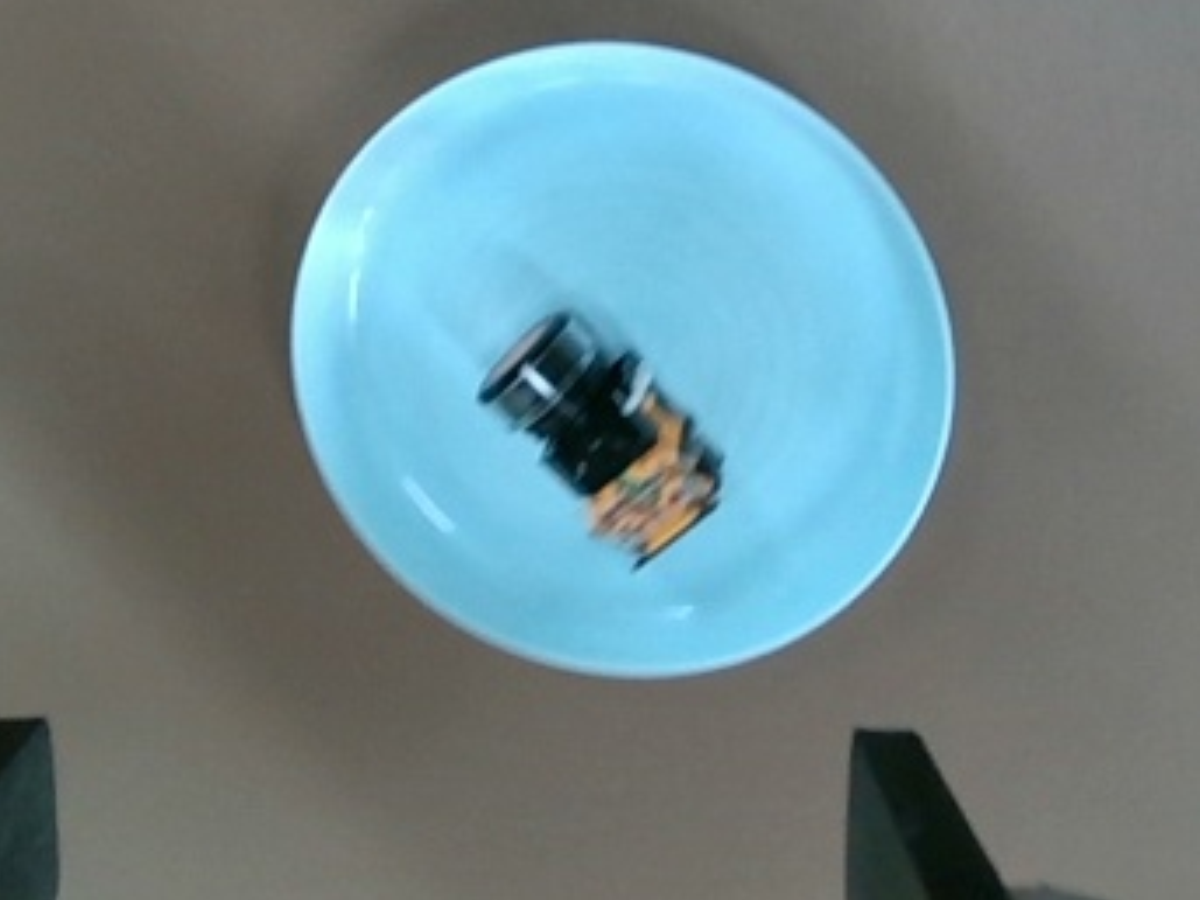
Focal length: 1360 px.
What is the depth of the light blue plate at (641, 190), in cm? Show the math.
Physical size ≈ 18.4 cm
Edges: (389, 125), (856, 593)
Apparent size = √((856 − 389)² + (593 − 125)²) = 661 px
Distance = focal length × physical size / apparent size = 1360 × 18.4 / 661 = 37.9 cm
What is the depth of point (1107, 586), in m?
0.38
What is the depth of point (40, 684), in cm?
47.0
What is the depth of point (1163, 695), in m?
0.39
